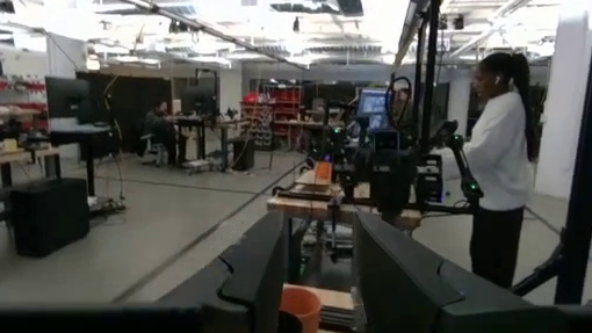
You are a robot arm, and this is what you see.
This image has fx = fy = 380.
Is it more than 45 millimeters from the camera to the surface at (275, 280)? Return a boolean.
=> true
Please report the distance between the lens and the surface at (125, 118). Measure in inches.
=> 208.8 inches
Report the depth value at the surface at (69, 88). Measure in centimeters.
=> 404.0 centimeters
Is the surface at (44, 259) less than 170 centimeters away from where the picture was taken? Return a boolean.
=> false
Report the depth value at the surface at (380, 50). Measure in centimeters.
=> 565.6 centimeters
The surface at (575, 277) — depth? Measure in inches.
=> 28.9 inches
